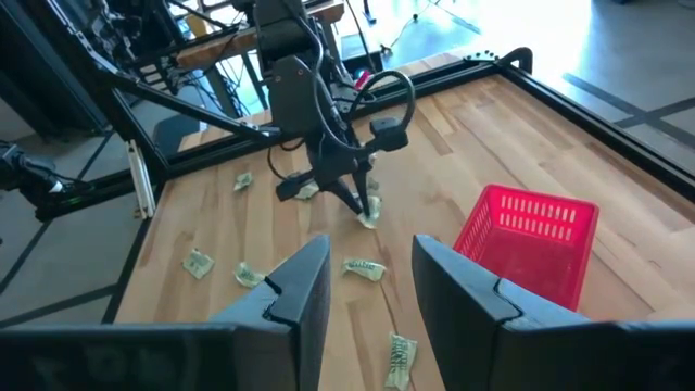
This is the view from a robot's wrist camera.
Does the red basket seen at (x=527, y=234) appear on the left or right relative to the tool tip? Answer: Right.
Robot, how far forward along the gripper's pointing direction is the red basket seen at (x=527, y=234) from your fingertips in mm? Answer: 274 mm.
